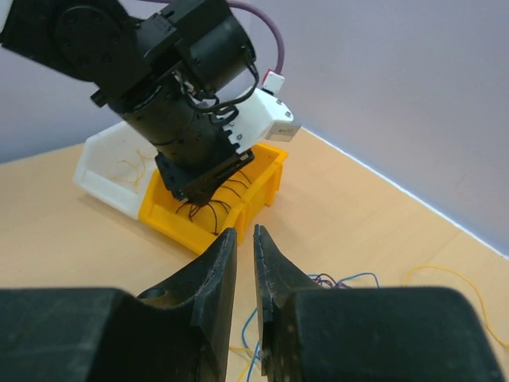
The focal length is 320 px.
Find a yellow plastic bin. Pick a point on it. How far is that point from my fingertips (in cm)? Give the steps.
Where the fingertips would meet: at (245, 234), depth ≈ 14.9 cm
Yellow plastic bin: at (250, 190), depth ≈ 38.2 cm
Ahead = object depth - fingertip depth = 38.2 - 14.9 = 23.3 cm
Right of the fingertips ≈ -0.2 cm
Down from the fingertips ≈ -2.2 cm
Distance = sqrt(ahead^2 + right^2 + down^2) = sqrt(23.3^2 + (-0.2)^2 + (-2.2)^2) = 23.4 cm
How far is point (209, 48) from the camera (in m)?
0.24
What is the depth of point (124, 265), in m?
0.36
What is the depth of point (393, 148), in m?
0.52
